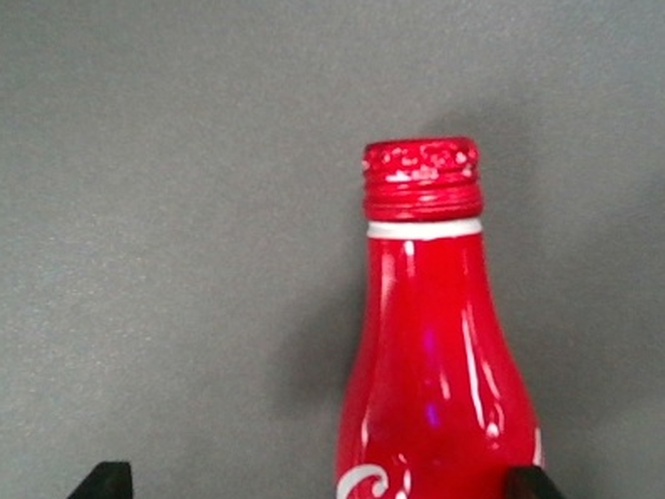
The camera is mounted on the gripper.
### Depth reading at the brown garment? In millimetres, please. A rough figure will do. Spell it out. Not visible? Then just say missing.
missing

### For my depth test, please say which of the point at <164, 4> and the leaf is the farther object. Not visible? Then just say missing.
missing

